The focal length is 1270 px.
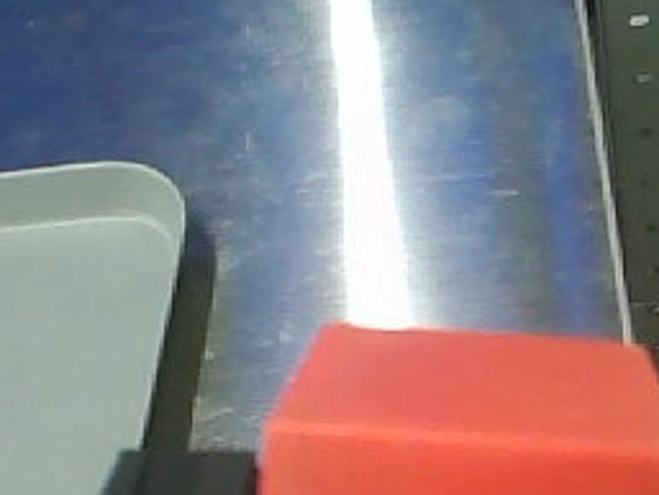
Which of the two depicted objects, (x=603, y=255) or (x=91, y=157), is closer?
(x=603, y=255)

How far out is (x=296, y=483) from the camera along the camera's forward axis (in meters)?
0.10

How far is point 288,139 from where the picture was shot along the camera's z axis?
425 mm

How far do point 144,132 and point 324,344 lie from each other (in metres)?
0.34

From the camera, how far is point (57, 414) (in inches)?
14.55

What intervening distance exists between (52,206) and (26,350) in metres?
0.05

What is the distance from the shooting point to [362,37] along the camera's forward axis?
453 mm

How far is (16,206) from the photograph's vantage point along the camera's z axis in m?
0.42

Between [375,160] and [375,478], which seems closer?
[375,478]

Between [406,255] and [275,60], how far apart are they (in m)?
0.11

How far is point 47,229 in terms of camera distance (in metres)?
0.42

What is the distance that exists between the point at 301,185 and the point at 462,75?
68 millimetres

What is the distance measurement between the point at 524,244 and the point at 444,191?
3.5cm

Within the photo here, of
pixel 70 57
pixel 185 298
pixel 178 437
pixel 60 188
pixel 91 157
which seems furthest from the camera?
pixel 70 57

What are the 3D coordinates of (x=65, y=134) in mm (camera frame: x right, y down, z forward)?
(-91, -40, 455)

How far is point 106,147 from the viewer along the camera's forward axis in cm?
44.5

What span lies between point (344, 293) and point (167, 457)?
268 millimetres

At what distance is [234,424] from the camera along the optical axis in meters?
0.35

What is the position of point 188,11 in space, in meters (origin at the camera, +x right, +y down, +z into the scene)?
(-0.053, -0.090, 0.487)

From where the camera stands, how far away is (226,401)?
360 millimetres

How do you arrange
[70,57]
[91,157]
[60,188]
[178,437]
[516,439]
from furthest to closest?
[70,57]
[91,157]
[60,188]
[178,437]
[516,439]

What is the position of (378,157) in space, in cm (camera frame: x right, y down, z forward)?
(1.6, -2.9, 40.9)
